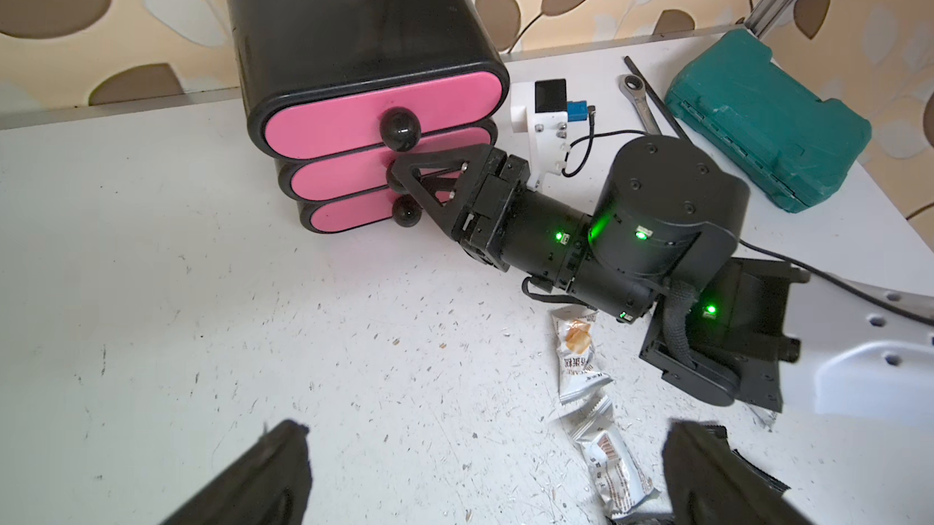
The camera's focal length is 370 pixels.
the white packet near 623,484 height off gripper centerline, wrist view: Down by 25.9 cm.
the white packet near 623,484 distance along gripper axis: 14.1 cm.
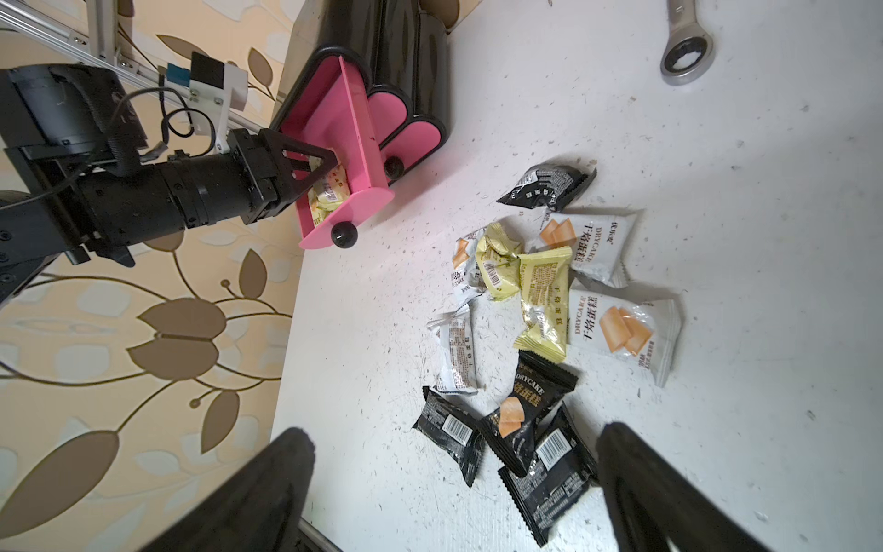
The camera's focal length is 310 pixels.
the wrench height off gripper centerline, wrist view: Up by 13.1 cm.
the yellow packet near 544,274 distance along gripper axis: 16.5 cm.
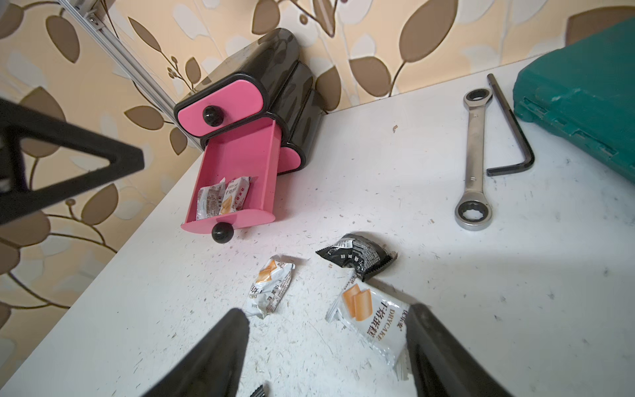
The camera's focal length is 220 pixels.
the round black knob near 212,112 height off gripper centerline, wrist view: Up by 4.0 cm.
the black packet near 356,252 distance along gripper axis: 13.1 cm.
